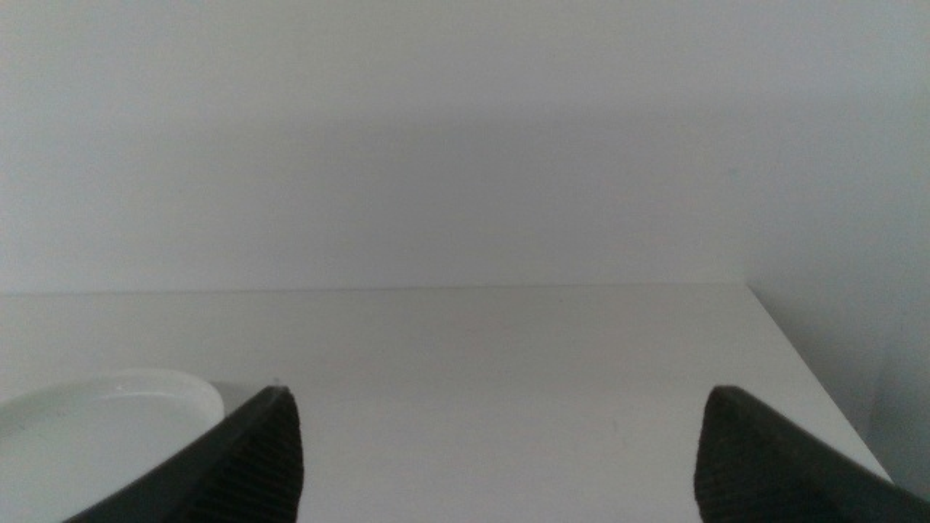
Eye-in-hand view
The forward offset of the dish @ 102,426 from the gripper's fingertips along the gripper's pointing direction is 280 millimeters.
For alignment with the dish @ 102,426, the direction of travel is left.
